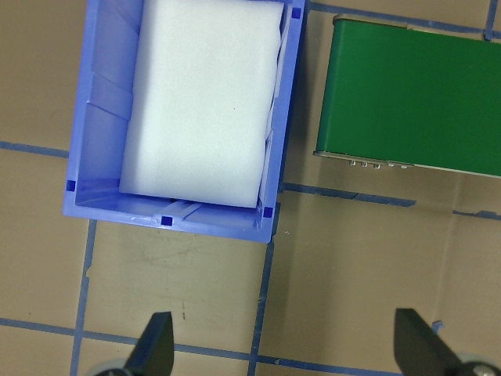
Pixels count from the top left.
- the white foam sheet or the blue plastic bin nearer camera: blue plastic bin
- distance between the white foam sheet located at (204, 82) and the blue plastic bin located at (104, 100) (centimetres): 12.5
